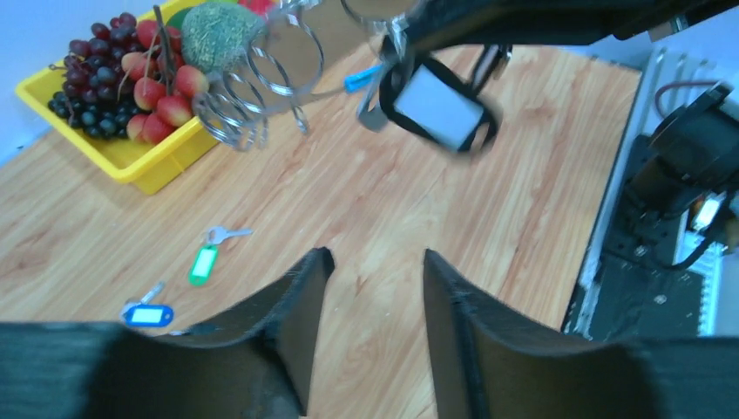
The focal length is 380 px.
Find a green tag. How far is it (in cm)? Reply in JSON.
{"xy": [204, 264], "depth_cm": 41.7}
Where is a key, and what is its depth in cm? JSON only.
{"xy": [219, 233], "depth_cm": 43.9}
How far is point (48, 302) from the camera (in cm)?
40.1
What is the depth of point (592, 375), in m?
0.039
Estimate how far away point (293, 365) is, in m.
0.092
